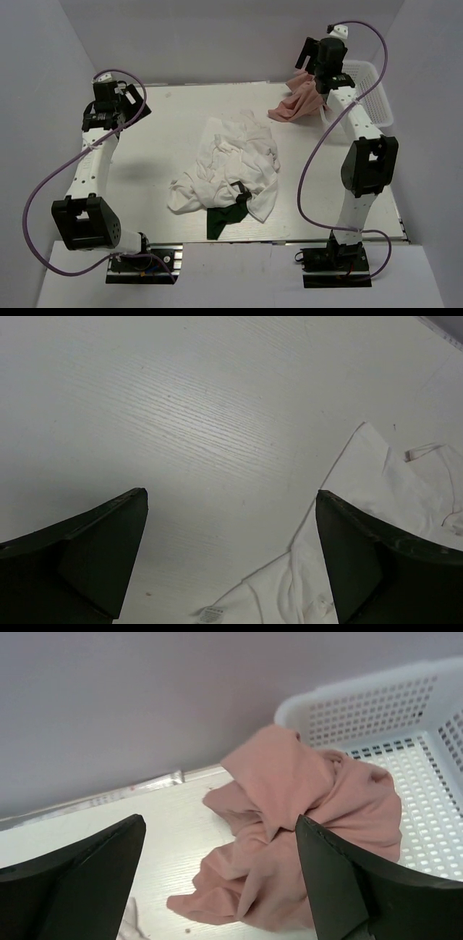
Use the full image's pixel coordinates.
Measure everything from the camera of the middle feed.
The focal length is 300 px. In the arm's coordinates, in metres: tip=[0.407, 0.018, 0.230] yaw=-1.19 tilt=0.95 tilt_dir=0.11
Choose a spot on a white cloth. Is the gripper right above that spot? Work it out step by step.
White cloth: at (384, 498)
Going straight down, the gripper lands at: (172, 479)
Gap right in the image ≈ 0.299 m
Gap up in the image ≈ -0.030 m
Image right, in the arm's axes = (cos(yaw), sin(yaw)) = (cos(-1.19), sin(-1.19)) = (0.372, -0.928)
Image up, in the arm's axes = (-sin(yaw), cos(yaw)) = (0.928, 0.372)
Move = gap right * image right + gap up * image up = 0.299 * (0.372, -0.928) + (-0.030) * (0.928, 0.372) = (0.083, -0.289) m
New position = tip + move = (0.407, 0.018) + (0.083, -0.289) = (0.490, -0.271) m
Length of the move = sqrt(0.083^2 + (-0.289)^2) = 0.301 m
Lined up (within 0.02 m)? 0.301 >= 0.02, so no
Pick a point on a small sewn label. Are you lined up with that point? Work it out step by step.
Small sewn label: at (208, 616)
Going straight down, the gripper lands at: (172, 479)
Gap right in the image ≈ 0.042 m
Gap up in the image ≈ -0.166 m
Image right, in the arm's axes = (cos(yaw), sin(yaw)) = (cos(-1.19), sin(-1.19)) = (0.372, -0.928)
Image up, in the arm's axes = (-sin(yaw), cos(yaw)) = (0.928, 0.372)
Move = gap right * image right + gap up * image up = 0.042 * (0.372, -0.928) + (-0.166) * (0.928, 0.372) = (-0.138, -0.101) m
New position = tip + move = (0.407, 0.018) + (-0.138, -0.101) = (0.269, -0.083) m
Length of the move = sqrt((-0.138)^2 + (-0.101)^2) = 0.171 m
Lined up (within 0.02 m)? 0.171 >= 0.02, so no
